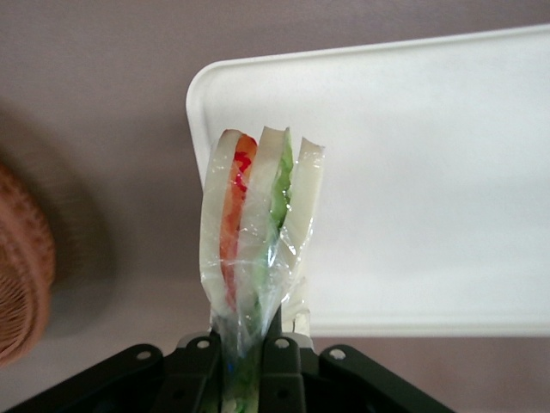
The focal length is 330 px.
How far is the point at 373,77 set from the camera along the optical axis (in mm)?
244

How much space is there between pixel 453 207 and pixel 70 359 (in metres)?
0.472

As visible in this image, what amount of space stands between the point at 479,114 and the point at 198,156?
0.222 meters

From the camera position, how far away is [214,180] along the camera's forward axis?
5.38 inches

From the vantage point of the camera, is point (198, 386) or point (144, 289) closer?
point (198, 386)

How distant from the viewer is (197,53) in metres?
0.251

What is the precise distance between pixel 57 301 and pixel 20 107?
214mm

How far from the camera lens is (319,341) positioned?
0.361m

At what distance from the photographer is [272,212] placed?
13.3cm

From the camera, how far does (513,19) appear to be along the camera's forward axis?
0.222 m

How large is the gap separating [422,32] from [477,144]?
9.5 cm

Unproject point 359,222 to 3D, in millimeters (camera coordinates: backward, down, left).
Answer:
(-295, 10, -73)

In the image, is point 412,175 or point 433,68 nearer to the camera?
point 433,68

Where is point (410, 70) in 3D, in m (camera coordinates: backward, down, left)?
(-0.239, -0.102, -0.096)

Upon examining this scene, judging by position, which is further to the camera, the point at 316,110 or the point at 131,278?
the point at 131,278

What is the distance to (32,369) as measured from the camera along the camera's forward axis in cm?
43.5

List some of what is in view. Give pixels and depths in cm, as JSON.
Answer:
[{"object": "sandwich", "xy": [258, 232], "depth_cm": 12.8}, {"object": "tray", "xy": [429, 172], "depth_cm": 27.0}]

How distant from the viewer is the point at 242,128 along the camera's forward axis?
0.269 metres
